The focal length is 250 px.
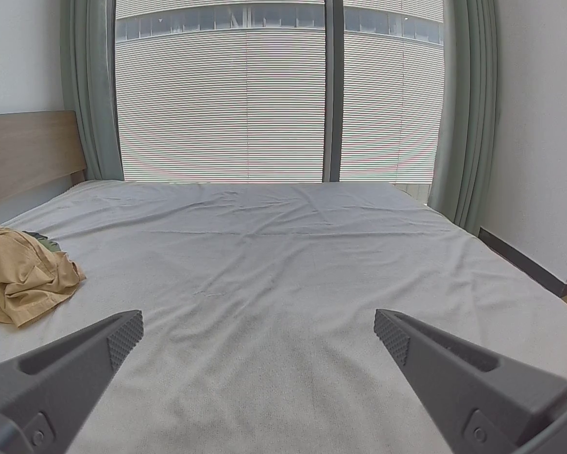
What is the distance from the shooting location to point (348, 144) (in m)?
1.441

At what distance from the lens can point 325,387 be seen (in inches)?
14.21

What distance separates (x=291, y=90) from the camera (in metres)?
1.376

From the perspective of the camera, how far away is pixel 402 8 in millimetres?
1117

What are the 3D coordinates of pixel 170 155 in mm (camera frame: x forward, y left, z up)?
(1447, 712, 438)

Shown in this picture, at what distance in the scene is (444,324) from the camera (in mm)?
460

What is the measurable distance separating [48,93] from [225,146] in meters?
1.183

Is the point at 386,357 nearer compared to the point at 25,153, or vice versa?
the point at 386,357

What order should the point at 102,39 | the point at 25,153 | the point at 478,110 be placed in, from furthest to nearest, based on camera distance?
the point at 478,110 > the point at 102,39 > the point at 25,153

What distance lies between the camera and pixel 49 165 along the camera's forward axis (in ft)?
3.304

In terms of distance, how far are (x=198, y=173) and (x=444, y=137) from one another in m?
1.551

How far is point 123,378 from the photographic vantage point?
0.339 meters

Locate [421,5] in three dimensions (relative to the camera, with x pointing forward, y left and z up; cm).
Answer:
(110.0, -92.1, 132.7)

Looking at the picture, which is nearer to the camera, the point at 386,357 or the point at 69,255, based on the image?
the point at 386,357

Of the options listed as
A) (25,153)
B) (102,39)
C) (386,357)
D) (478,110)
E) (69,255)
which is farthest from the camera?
(478,110)

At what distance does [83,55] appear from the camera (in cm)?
98.8

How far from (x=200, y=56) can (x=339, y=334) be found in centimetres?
155.5

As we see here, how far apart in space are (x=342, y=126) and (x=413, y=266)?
0.997 m

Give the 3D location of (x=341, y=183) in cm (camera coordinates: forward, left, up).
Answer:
(145.2, -34.2, 25.2)

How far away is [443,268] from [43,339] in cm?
95.9

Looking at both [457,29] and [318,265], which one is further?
[457,29]

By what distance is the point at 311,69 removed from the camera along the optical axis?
4.390 feet

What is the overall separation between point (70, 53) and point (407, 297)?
203.3 cm
